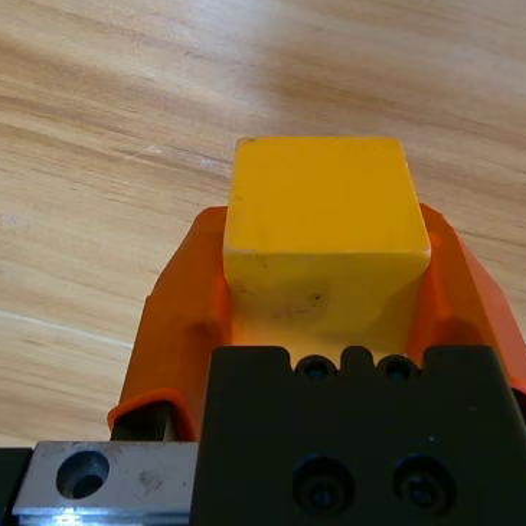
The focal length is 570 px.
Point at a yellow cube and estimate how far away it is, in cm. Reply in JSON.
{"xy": [326, 252], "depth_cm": 11.3}
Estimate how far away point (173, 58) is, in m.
0.179
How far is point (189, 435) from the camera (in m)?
0.091
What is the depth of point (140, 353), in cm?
9.8
